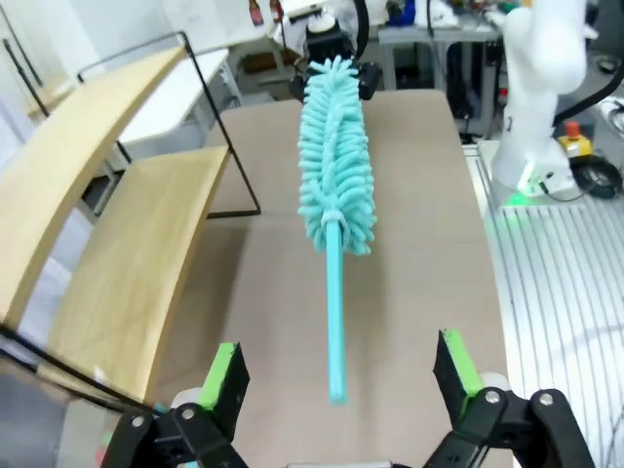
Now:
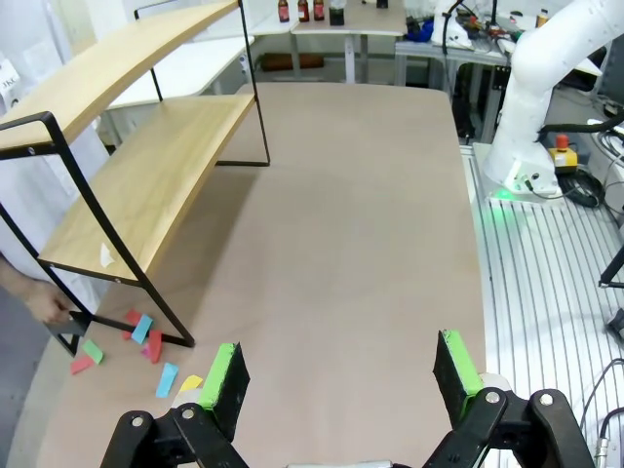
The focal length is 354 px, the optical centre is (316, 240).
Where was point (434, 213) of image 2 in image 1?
[447, 251]
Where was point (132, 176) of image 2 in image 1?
[110, 273]
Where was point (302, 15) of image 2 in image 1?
[276, 15]
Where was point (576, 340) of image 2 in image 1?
[603, 357]
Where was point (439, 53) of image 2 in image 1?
[425, 36]
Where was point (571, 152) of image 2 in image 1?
[584, 139]
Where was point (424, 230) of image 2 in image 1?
[438, 276]
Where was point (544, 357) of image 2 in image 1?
[572, 382]
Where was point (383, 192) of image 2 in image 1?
[388, 233]
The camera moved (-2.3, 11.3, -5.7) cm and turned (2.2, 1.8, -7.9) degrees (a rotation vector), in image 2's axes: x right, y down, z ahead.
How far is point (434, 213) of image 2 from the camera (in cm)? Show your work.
Match in image 1: (447, 251)
Lens distortion: too large to triangulate
Depth by eye: about 59.1 cm
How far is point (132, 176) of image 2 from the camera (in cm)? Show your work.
Match in image 1: (110, 273)
Lens distortion: too large to triangulate
Depth by eye: about 45.9 cm
